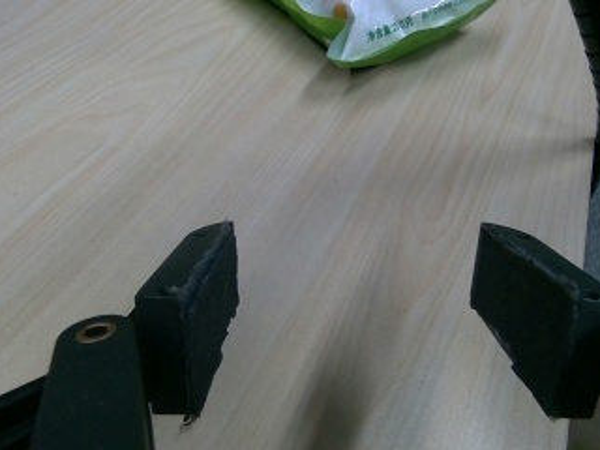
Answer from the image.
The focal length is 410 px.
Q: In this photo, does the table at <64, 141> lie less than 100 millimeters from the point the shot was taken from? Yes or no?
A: No.
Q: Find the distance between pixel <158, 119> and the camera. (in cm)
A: 22 centimeters.
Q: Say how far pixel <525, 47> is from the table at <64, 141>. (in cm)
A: 30 centimeters.
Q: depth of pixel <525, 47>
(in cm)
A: 28 centimeters.
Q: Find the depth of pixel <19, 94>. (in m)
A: 0.22 meters.
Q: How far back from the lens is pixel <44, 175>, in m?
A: 0.19 meters.
